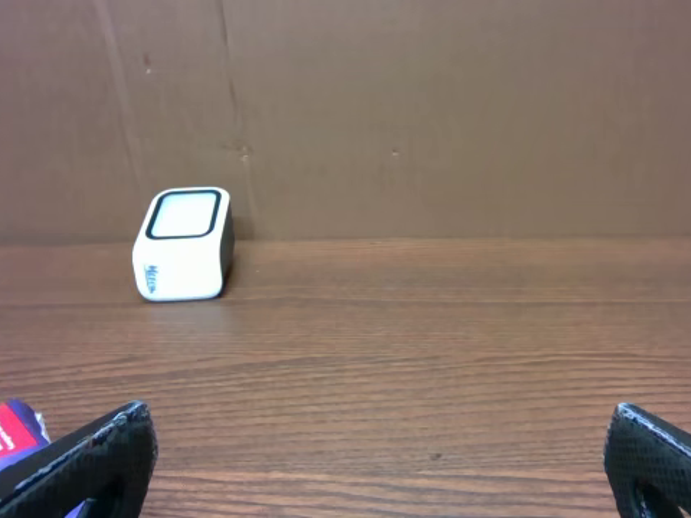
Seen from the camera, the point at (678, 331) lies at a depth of 41.3cm.
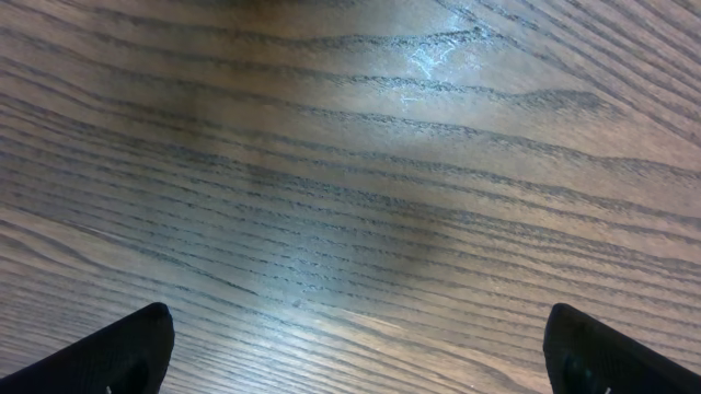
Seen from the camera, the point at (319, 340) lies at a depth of 16.0cm.
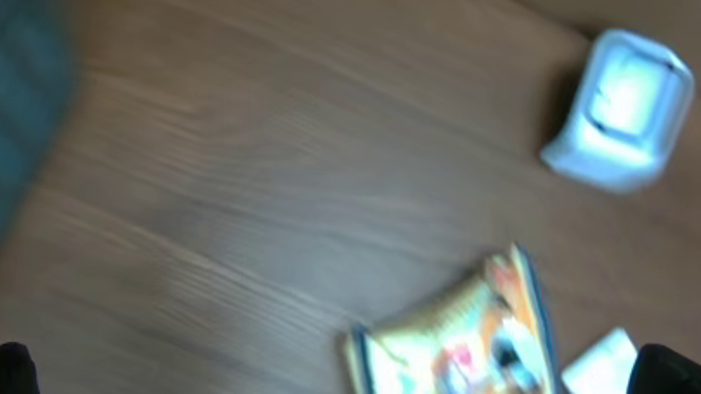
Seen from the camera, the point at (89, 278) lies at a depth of 46.3cm.
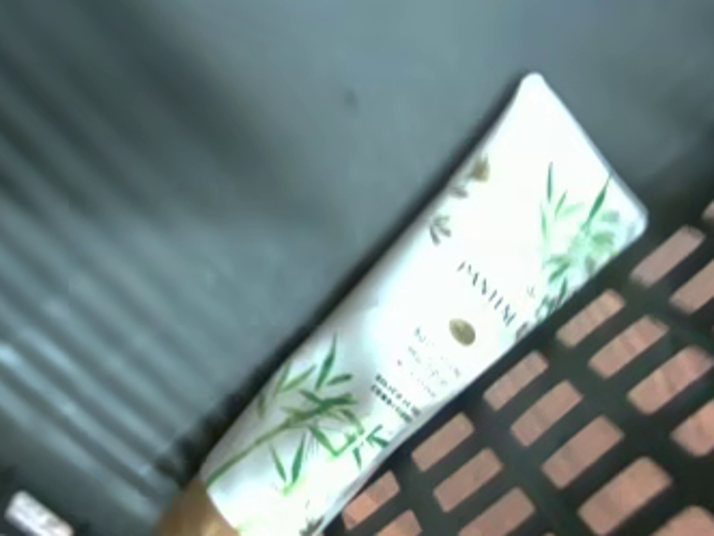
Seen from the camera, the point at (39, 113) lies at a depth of 23.3cm.
